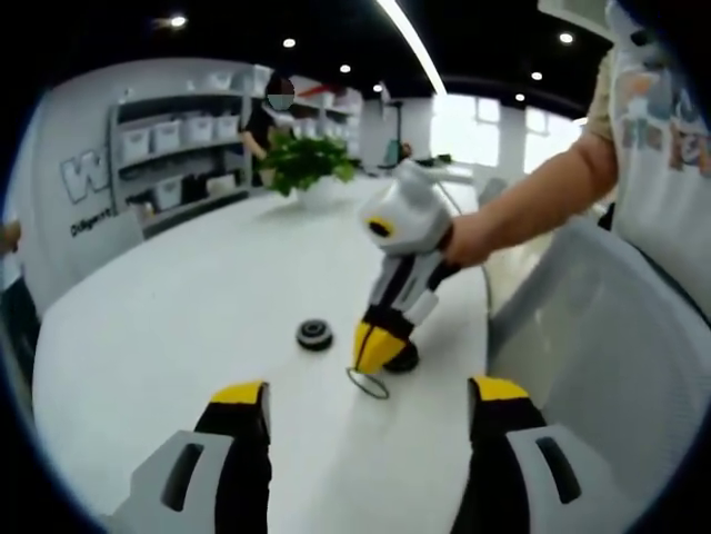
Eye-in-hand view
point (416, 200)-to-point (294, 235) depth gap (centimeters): 40.6
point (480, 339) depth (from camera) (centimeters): 27.1
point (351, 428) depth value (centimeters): 18.0
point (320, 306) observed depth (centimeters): 33.9
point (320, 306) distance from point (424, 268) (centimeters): 18.4
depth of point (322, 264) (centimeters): 45.5
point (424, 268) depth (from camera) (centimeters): 20.9
